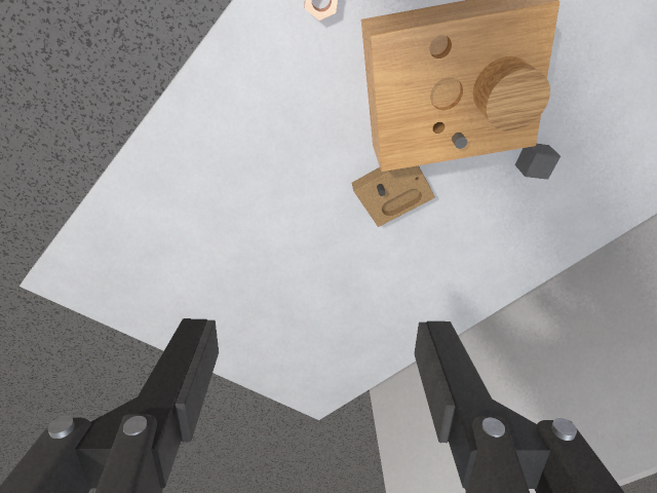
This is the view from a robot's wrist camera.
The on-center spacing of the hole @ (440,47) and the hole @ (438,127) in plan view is 67 mm.
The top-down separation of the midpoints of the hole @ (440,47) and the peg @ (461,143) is 82 mm.
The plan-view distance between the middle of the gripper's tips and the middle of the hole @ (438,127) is 133 mm.
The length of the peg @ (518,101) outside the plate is 32 mm.
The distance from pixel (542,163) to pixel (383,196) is 165 mm.
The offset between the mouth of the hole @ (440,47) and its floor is 11 mm.
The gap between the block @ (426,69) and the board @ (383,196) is 12 mm.
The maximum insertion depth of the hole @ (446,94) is 7 mm.
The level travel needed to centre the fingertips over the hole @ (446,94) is 125 mm.
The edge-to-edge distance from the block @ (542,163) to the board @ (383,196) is 92 mm.
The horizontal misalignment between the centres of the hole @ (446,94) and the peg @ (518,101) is 47 mm.
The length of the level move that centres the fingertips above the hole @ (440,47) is 111 mm.
